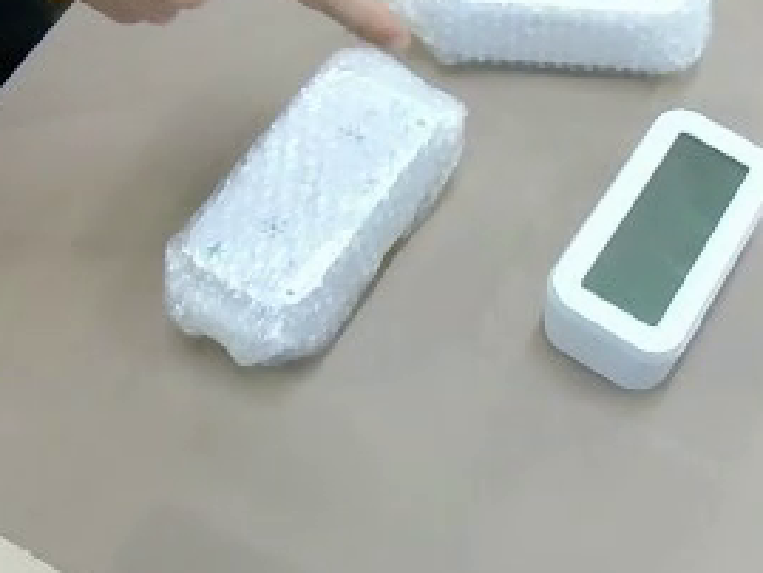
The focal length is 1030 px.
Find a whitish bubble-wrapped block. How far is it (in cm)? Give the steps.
Pixel: (270, 268)
Opposite edges: (245, 160), (382, 261)
Span in the image = √((382 − 245)² + (261 − 160)²) = 170 px
Actual span ≈ 8.4 cm
Depth = focal length × actual span / span in the image = 1030 × 8.4 / 170 = 50.9 cm
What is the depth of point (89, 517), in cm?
48.0
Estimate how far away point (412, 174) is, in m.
0.499
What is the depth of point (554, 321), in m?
0.484
